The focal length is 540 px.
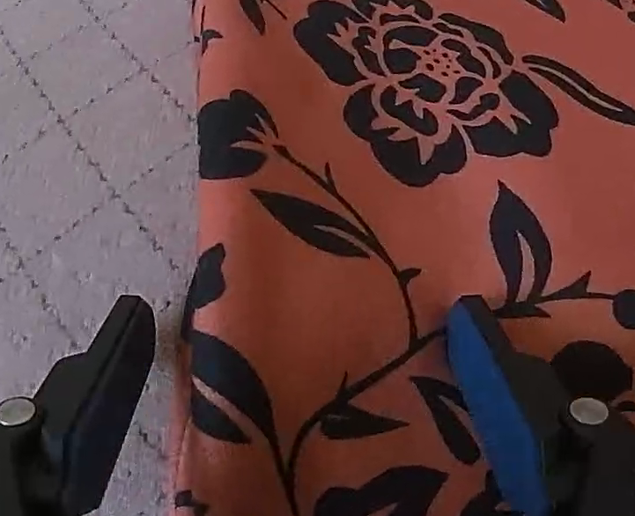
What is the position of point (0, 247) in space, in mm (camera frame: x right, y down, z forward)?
(-96, 0, 146)

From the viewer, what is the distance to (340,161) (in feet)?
0.44

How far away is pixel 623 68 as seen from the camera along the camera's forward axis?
17.0cm

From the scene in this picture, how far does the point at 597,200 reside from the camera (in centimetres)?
14.1

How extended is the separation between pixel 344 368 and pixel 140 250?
7.2 cm

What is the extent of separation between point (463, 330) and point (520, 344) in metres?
0.02

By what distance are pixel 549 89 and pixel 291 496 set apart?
0.458 feet

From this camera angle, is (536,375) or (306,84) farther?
(306,84)

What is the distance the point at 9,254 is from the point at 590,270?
16.4 centimetres

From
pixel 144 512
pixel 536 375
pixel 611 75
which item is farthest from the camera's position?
pixel 611 75

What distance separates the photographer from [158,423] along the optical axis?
0.419 ft

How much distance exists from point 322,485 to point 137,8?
18.8 cm

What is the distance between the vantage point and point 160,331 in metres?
0.14

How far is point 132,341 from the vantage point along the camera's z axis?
0.11 m

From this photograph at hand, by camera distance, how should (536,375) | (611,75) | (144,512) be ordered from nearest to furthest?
(536,375) → (144,512) → (611,75)

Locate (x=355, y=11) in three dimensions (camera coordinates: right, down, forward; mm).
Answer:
(13, -79, 163)

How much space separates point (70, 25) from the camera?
190 millimetres

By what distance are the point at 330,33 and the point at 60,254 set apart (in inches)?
4.16

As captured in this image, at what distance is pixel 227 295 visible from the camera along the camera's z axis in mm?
107

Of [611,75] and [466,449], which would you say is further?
[611,75]

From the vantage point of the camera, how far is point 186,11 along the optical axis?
0.646 feet

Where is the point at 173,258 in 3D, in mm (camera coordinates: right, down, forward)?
(-40, 1, 150)

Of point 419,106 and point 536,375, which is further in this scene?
point 419,106
